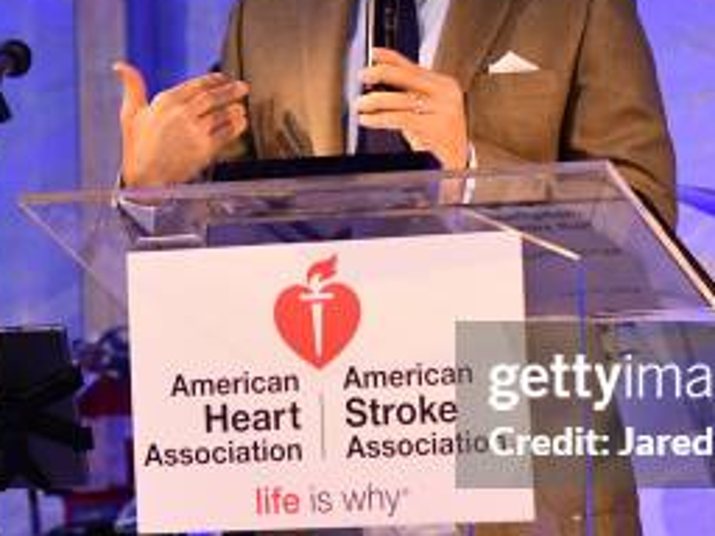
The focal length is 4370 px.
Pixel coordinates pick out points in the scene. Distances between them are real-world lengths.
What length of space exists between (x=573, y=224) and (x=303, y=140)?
1.37m

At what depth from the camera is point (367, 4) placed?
5708mm

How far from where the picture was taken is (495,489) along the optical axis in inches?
202

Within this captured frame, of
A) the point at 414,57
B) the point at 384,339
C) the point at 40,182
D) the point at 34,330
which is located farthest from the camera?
the point at 40,182

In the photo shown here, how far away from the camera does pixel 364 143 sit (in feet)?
19.4

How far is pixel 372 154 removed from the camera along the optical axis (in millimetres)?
5347

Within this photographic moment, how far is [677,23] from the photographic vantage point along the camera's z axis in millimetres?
11294

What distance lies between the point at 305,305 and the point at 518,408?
0.28 meters

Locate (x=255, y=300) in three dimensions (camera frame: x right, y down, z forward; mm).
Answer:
(-121, 38, 5187)

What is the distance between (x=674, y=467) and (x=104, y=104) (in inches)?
71.7

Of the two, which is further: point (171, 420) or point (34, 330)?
point (34, 330)

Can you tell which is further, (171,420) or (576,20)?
(576,20)

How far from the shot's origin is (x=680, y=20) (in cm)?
1129

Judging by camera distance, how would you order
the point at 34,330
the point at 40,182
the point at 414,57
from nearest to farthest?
the point at 414,57 < the point at 34,330 < the point at 40,182

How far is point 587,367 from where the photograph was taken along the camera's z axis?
17.8 ft

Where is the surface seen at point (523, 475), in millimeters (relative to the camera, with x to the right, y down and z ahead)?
(196, 245, 5159)

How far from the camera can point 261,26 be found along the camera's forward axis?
22.4ft

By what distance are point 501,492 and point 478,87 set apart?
148cm

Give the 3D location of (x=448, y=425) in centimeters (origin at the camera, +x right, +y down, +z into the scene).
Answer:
(11, 19, 514)

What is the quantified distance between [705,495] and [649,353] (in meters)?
0.91

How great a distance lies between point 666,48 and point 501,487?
20.6 ft

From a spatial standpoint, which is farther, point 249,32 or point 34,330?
point 34,330

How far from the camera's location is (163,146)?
5.59 meters
